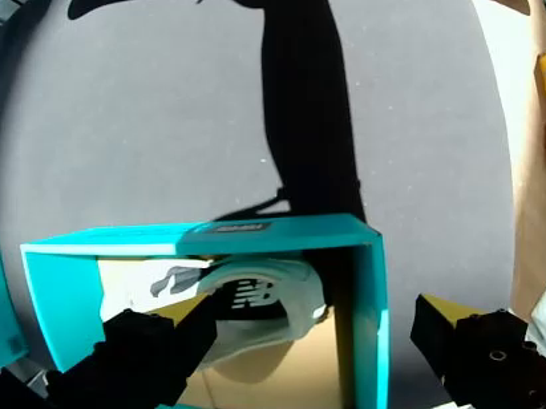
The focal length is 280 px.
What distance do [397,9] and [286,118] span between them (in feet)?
0.717

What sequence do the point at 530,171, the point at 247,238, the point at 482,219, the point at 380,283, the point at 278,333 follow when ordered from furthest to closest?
1. the point at 530,171
2. the point at 482,219
3. the point at 278,333
4. the point at 247,238
5. the point at 380,283

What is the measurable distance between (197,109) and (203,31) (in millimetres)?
115

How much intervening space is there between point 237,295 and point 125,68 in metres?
0.349

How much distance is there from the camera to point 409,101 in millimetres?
289

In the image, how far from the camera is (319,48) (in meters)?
0.301

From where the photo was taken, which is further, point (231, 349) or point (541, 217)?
point (541, 217)

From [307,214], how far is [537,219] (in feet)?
4.477

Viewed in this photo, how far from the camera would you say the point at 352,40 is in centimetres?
29.4

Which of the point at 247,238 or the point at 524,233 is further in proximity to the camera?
the point at 524,233

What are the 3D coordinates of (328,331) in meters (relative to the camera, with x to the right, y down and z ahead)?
(0.063, 0.156, 0.314)

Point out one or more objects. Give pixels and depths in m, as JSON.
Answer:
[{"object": "white shoe", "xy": [255, 302], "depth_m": 0.279}]

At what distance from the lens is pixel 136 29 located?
336mm

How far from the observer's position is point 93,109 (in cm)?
35.2

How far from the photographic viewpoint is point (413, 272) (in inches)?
11.83

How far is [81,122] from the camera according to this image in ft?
1.171

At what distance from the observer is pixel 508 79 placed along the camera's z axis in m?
0.876

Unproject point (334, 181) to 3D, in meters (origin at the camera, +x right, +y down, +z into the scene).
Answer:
(0.068, -0.026, 0.308)
